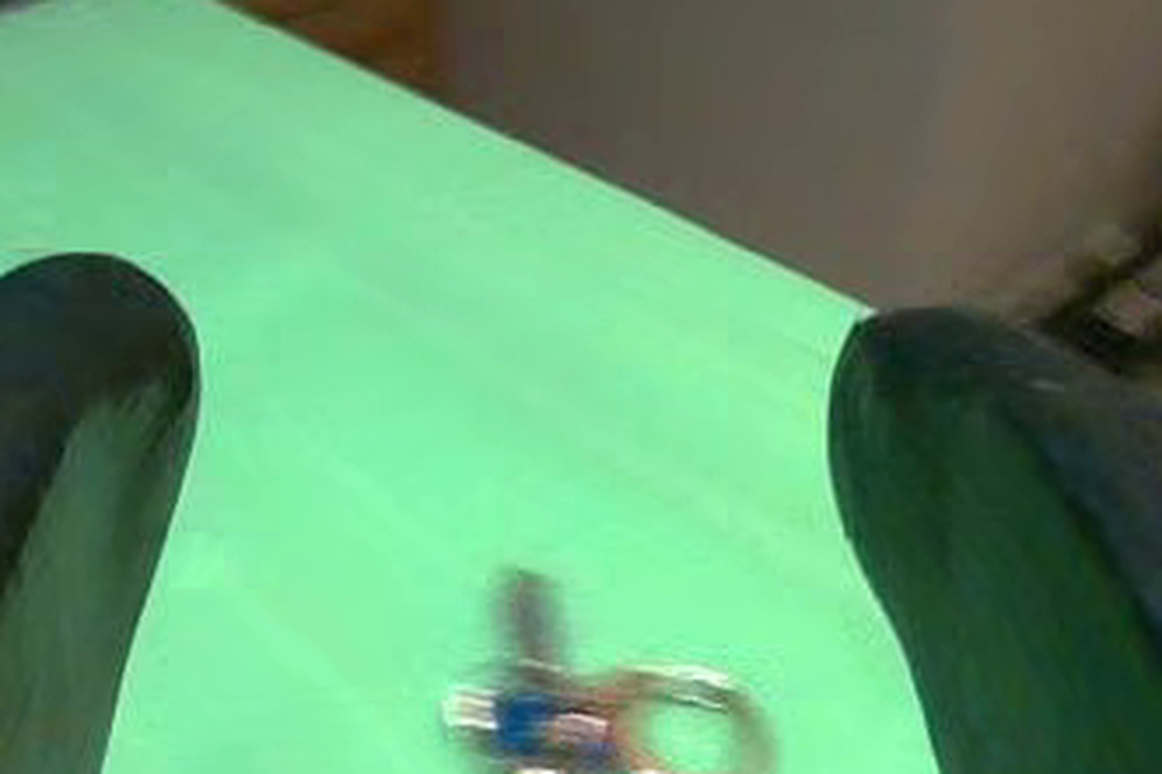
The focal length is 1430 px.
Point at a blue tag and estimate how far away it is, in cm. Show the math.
Position in the image: (523, 723)
Edge pixels: (491, 719), (606, 735)
Size in the image = √((606 − 491)² + (735 − 719)²) = 116 px
Physical size ≈ 1.9 cm
Distance from the camera = focal length × physical size ÷ size in the image = 1430 × 1.9 ÷ 116 = 23.4 cm
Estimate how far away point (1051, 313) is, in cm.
107.5
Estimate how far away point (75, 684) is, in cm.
7.8
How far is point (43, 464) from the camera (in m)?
0.072
